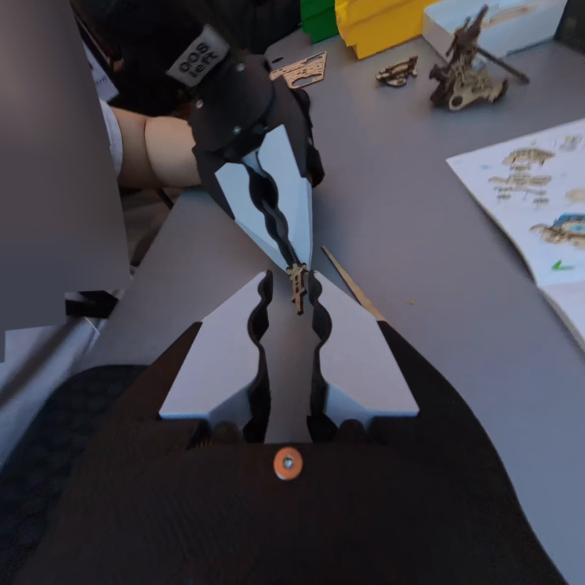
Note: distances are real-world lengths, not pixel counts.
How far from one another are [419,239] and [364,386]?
166 mm

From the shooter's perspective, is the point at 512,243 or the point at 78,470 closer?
the point at 78,470

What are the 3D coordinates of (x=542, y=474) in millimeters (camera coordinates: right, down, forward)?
(110, 80, 108)

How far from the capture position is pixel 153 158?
1.133ft

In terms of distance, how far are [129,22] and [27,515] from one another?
27.6 cm

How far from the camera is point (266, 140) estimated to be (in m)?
0.173

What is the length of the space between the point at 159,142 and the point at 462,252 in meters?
0.385

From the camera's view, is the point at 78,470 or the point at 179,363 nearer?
the point at 78,470

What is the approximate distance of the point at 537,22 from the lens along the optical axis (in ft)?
0.923

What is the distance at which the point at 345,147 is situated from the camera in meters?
0.305

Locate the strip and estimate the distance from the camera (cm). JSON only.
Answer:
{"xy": [298, 287], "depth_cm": 15.7}

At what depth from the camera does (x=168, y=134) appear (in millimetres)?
329

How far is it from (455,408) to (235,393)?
5.9 centimetres

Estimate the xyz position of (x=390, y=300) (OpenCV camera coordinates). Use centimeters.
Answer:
(7.0, 0.6, 17.5)

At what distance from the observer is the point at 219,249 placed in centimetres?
26.9

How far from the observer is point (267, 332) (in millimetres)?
192

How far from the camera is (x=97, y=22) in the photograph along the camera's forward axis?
11.3 cm

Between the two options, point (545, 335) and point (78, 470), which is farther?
point (545, 335)
